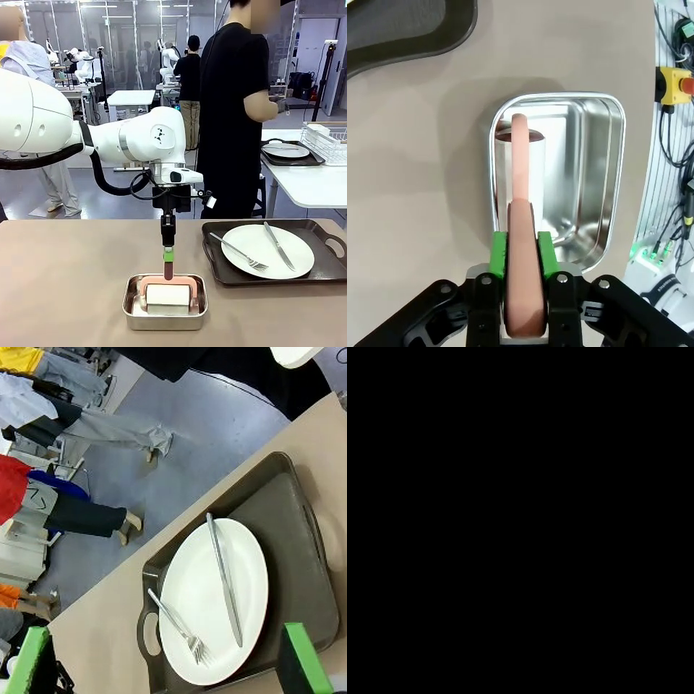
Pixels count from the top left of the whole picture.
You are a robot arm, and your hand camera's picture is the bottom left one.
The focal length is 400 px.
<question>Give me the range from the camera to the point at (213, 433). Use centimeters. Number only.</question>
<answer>226.1</answer>
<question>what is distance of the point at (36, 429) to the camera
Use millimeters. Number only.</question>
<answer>2385</answer>
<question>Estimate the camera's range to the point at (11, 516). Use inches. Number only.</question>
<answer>100.9</answer>
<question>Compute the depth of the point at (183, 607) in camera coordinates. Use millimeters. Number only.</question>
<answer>668</answer>
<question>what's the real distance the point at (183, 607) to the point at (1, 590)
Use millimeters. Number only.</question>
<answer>3629</answer>
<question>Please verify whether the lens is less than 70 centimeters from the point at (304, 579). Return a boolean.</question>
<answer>True</answer>
